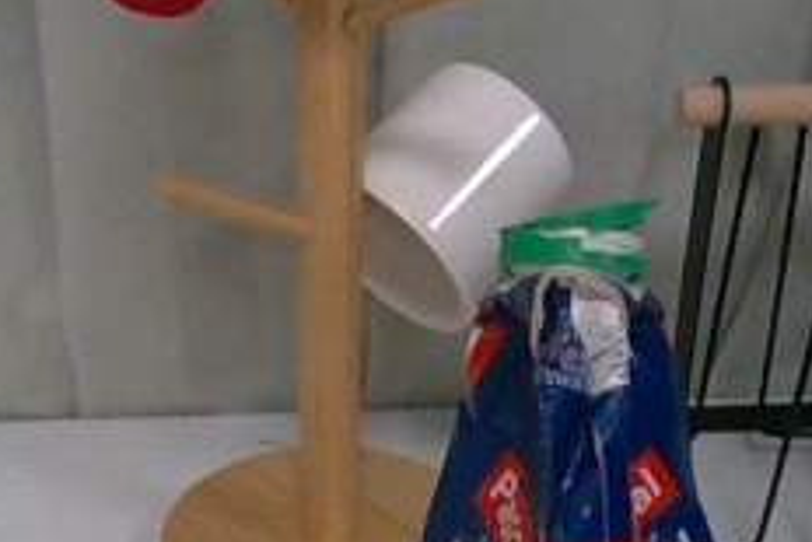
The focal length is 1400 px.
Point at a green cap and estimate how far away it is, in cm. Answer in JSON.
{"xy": [600, 236], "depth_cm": 28.5}
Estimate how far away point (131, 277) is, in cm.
56.1
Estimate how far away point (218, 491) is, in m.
0.547
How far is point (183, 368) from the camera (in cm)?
59.6
